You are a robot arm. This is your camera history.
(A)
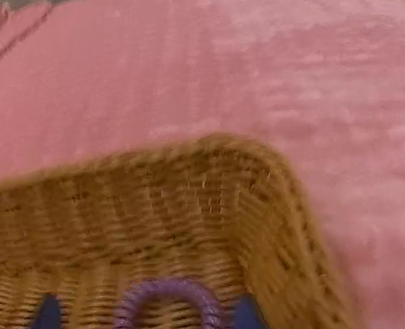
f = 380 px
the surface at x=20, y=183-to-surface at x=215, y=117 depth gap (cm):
13.7
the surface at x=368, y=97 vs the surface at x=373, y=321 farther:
surface at x=368, y=97
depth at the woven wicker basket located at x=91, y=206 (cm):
21.1
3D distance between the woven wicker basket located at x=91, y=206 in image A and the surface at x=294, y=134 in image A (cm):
17.8
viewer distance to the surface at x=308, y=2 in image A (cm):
66.4
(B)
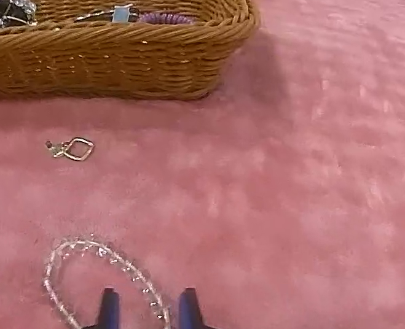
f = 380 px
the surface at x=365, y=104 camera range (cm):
26.5
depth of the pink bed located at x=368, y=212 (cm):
18.4
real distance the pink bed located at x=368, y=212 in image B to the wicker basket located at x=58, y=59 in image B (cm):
19.5
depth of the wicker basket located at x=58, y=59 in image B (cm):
21.2
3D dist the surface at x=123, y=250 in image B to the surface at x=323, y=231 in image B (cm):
9.3
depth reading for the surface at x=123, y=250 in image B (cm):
15.8
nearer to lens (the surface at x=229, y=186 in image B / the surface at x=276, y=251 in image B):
surface at x=276, y=251 in image B
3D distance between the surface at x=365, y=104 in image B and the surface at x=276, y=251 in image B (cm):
16.1
